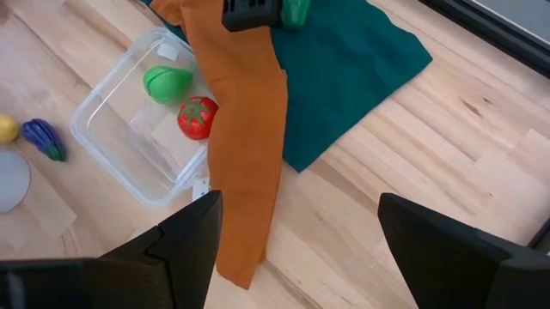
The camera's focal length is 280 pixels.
<question>How big is the gap between the gripper tips and the teal cloth seen at 350,58? A rough figure will do.</question>
<answer>31 cm</answer>
<question>Robot self-check: advance 10 cm in gripper direction; still short of the orange cloth seen at 241,71? (Y/N)</question>
<answer>Y</answer>
<question>So is the orange cloth seen at 241,71 left of the fingers, or right of them?</question>
<answer>left</answer>
<question>From the jaws, how far left or right is the red toy tomato seen at 198,111? A rough figure will do.</question>
<answer>10 cm to the left</answer>
<question>At what distance from the camera does the red toy tomato seen at 198,111 appear? A rough figure will do.</question>
<answer>33 cm</answer>
